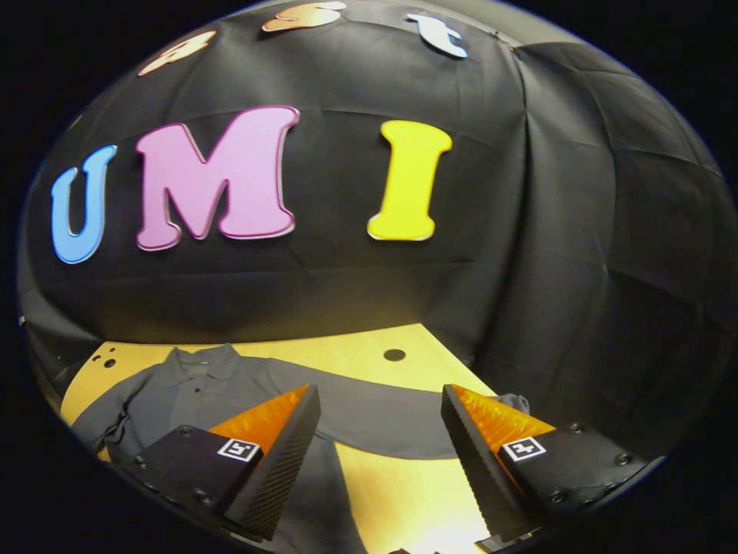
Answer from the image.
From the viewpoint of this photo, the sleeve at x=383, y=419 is 14 in away.
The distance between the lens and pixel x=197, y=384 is 14 in.
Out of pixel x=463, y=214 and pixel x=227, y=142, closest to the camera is pixel x=227, y=142.
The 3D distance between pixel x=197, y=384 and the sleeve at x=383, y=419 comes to 15 in.
